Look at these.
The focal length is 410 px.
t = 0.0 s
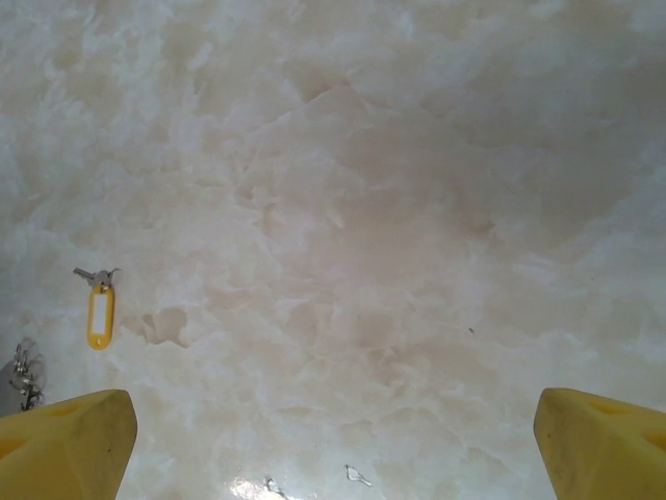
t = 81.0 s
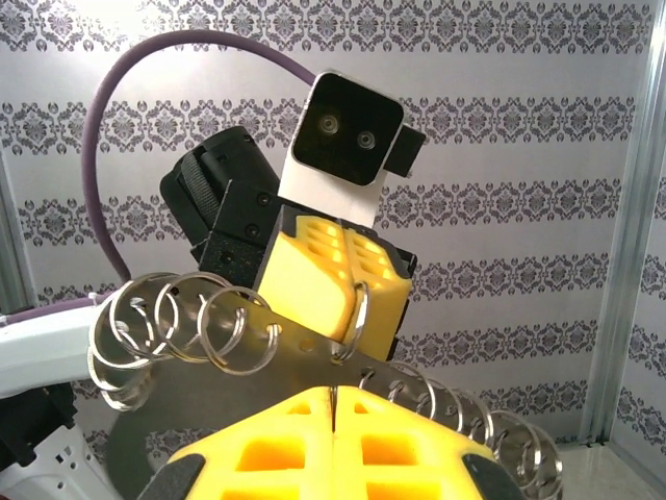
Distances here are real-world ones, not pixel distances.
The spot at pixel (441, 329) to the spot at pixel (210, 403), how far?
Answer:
688 millimeters
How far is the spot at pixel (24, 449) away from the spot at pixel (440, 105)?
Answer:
660 millimeters
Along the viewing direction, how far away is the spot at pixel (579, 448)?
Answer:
779 millimeters
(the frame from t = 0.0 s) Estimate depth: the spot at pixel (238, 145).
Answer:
289 millimeters
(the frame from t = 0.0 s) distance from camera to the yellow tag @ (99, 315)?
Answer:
308 millimeters
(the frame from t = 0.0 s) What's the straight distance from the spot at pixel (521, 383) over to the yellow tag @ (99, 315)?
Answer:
292 millimeters
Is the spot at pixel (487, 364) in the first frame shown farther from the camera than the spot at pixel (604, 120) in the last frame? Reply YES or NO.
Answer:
NO
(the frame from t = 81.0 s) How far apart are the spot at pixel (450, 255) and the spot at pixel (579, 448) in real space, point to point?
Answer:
463 millimeters
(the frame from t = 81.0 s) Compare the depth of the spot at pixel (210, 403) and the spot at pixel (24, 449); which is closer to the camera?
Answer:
The spot at pixel (210, 403)
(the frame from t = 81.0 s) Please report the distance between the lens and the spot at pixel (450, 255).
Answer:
709 millimeters
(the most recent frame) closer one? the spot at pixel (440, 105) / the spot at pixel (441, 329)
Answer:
The spot at pixel (440, 105)
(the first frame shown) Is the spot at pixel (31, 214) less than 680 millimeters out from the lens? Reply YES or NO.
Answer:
YES
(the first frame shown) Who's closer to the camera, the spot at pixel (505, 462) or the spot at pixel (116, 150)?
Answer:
The spot at pixel (505, 462)
